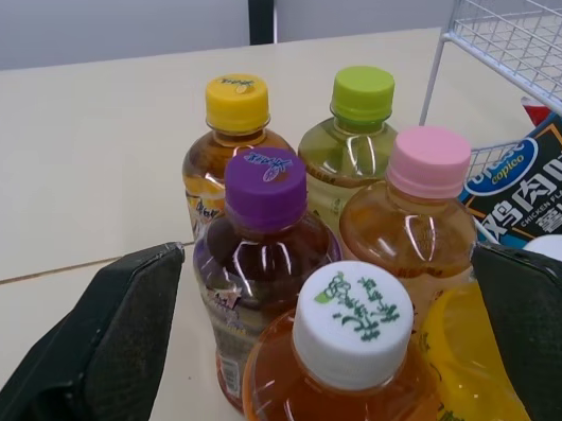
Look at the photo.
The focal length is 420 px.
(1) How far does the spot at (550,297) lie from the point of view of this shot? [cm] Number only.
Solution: 7.0
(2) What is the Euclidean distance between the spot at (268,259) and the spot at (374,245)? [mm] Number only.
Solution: 45
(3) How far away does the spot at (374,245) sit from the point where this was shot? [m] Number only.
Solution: 0.167
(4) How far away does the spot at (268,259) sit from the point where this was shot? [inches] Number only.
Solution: 6.0
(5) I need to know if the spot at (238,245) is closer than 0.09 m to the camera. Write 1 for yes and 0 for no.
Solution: 0
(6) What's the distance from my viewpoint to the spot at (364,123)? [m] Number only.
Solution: 0.199
